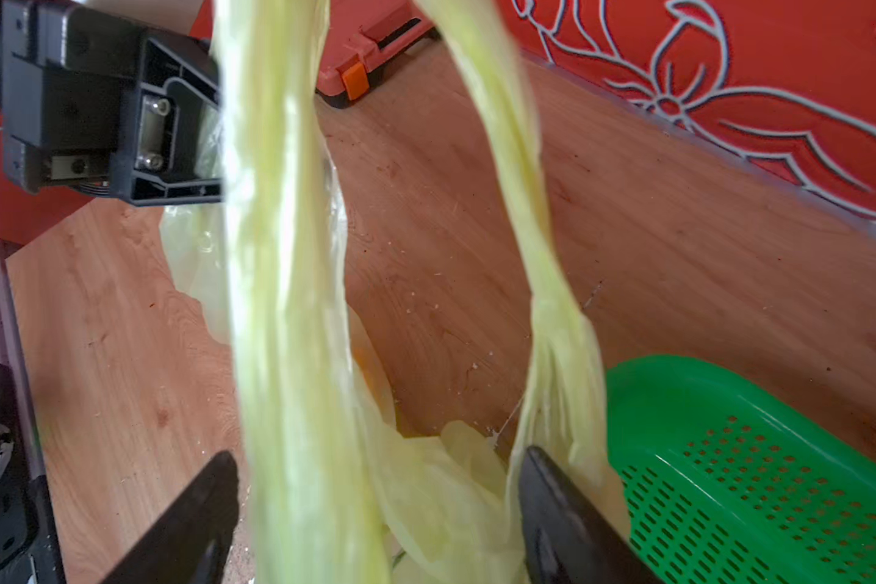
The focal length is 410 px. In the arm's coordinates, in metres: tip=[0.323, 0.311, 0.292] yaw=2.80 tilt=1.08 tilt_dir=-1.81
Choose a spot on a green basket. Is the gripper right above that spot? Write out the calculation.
Green basket: pixel (772, 524)
Going straight down, the gripper lands at: (446, 522)
Gap right in the image ≈ 0.213 m
Gap up in the image ≈ -0.002 m
Image right, in the arm's axes = (cos(yaw), sin(yaw)) = (cos(2.80), sin(2.80)) = (-0.942, 0.335)
Image up, in the arm's axes = (-sin(yaw), cos(yaw)) = (-0.335, -0.942)
Move = gap right × image right + gap up × image up = 0.213 × (-0.942, 0.335) + (-0.002) × (-0.335, -0.942) = (-0.200, 0.073) m
New position = tip + move = (0.323, 0.311) + (-0.200, 0.073) = (0.123, 0.384) m
Distance to move = √((-0.200)² + 0.073²) = 0.213 m
Lined up (within 0.02 m)? 0.213 ≥ 0.02, so no
